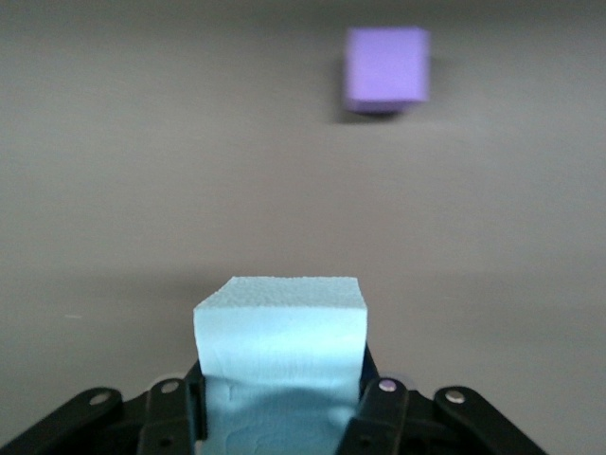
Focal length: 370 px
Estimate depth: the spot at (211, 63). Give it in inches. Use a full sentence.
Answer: In this image, the depth of the spot at (211, 63) is roughly 14.9 inches.
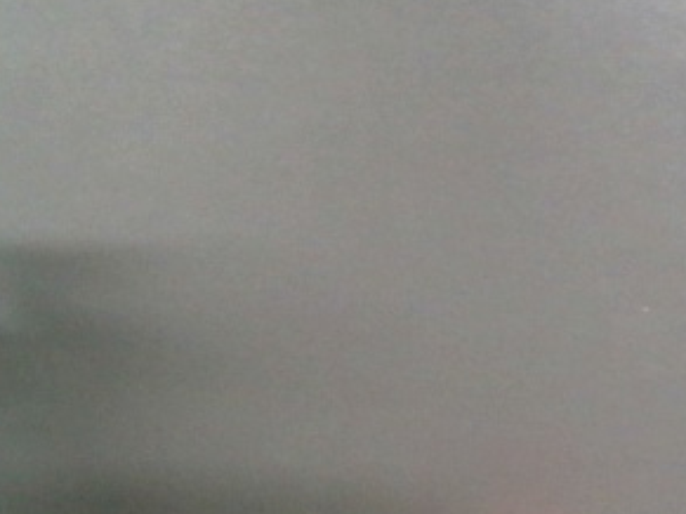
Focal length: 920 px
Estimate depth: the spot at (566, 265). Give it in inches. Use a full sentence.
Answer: In this image, the depth of the spot at (566, 265) is roughly 21.3 inches.
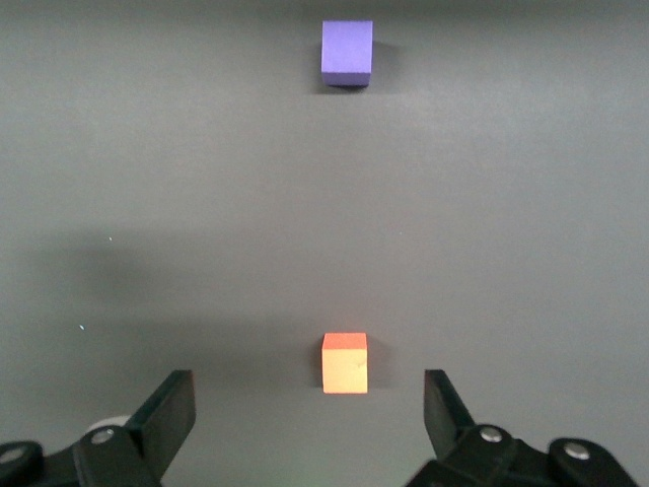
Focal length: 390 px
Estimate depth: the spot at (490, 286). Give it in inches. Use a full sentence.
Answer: In this image, the depth of the spot at (490, 286) is roughly 22.2 inches.
